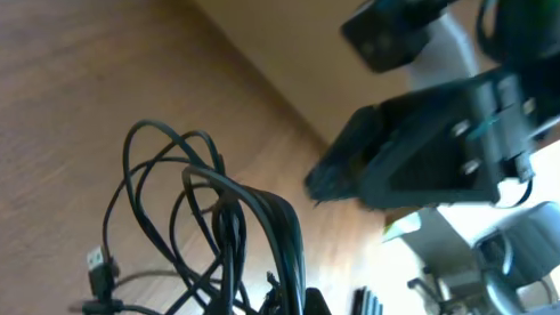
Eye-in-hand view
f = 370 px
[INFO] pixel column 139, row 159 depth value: 21.2 inches
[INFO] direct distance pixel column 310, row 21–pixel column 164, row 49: 13.2 inches
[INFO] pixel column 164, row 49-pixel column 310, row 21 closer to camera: pixel column 164, row 49
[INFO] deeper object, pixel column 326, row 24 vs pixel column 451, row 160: pixel column 326, row 24
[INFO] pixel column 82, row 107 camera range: 20.6 inches
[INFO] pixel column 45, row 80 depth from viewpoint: 20.0 inches
